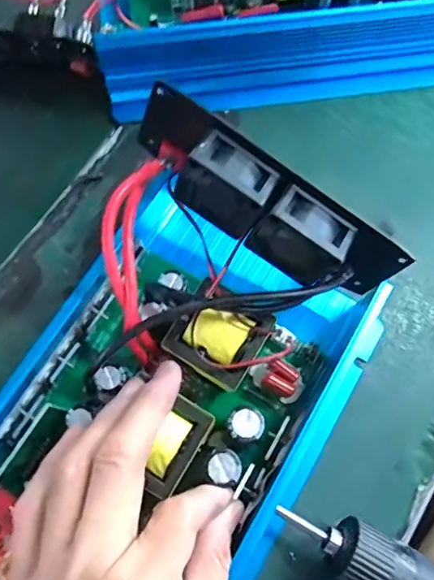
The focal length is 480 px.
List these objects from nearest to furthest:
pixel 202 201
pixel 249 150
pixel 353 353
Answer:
pixel 249 150, pixel 202 201, pixel 353 353

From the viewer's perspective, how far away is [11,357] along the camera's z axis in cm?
28.2

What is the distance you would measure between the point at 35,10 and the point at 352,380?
317 mm

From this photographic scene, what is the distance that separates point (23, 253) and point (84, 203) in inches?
1.98

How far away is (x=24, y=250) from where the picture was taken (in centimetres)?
30.6

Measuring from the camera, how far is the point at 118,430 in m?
0.190

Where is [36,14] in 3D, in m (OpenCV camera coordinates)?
(-0.121, -0.184, 0.326)

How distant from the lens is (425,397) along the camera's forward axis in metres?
0.288

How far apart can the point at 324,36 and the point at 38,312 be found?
0.250 meters

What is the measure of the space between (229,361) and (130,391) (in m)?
0.051

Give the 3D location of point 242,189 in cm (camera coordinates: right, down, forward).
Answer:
(1.0, -4.3, 20.9)

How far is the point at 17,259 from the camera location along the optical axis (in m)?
0.304

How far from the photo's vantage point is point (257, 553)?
0.258 m

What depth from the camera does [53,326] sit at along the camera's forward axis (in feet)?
0.812

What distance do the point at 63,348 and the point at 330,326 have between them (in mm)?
152

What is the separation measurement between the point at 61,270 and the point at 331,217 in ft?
0.561

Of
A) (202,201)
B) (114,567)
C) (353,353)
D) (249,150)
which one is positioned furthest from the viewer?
(353,353)

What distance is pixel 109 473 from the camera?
17.8 centimetres

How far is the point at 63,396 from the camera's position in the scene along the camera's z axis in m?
0.259

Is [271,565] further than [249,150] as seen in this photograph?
Yes

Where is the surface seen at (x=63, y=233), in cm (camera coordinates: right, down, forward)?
(-9.8, -3.6, 30.8)

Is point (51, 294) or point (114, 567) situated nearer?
point (114, 567)

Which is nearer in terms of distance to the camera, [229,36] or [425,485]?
[425,485]
